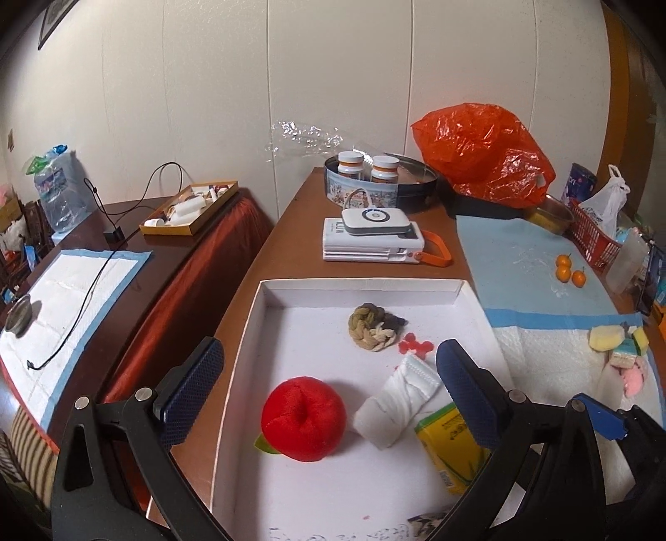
(1) What depth would a depth sensor at the camera report for the folded white mask at [396, 402], in inches? Reply in plain English.
Solution: About 7.5 inches from the camera.
(2) Give me the range from the camera to the white tray at [366, 287]. [inches] Reply in plain English.
Solution: 11.6 inches from the camera.
(3) For this image, determine the depth of the spot at [122, 323]. [inches] Reply in plain English.
Solution: Depth: 13.9 inches.
(4) Let me know how far beyond the yellow tissue pack at [452, 441] the spot at [501, 197] sits along the viewing direction. [inches] Reply in plain English.
Solution: The spot at [501, 197] sits 11.6 inches further back.
(5) How far away does the spot at [242, 184] sit from the point where this was shot, in inches? Reply in plain English.
Solution: Approximately 31.2 inches.
(6) Is the orange handle at [440, 244] located more distant from the camera compared to the red plush apple at [304, 418]?
Solution: Yes
